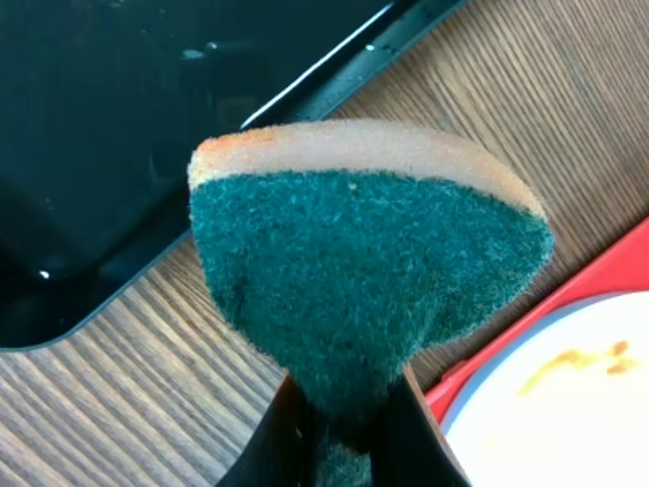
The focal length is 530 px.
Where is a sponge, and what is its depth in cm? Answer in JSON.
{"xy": [374, 237], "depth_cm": 7.0}
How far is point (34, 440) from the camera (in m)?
0.20
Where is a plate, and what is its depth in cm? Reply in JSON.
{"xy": [633, 397], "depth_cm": 24.6}
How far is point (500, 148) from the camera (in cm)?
20.9
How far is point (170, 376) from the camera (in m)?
0.20
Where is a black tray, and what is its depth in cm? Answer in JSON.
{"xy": [8, 266], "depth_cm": 17.1}
